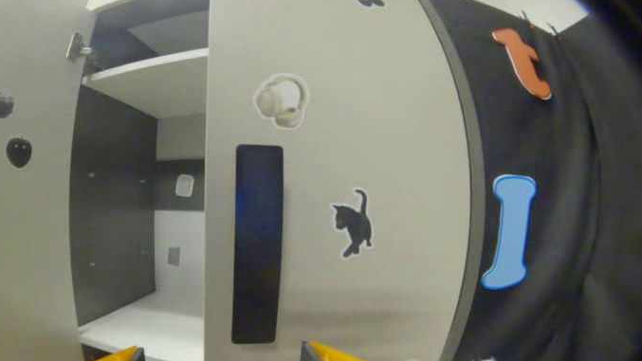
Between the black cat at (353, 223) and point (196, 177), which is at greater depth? point (196, 177)
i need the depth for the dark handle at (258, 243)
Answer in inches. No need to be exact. 9 in
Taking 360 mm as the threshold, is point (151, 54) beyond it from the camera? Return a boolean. true
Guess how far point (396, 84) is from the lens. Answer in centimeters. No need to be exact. 28 cm
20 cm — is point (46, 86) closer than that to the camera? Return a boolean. false
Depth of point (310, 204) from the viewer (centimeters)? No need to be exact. 24 cm
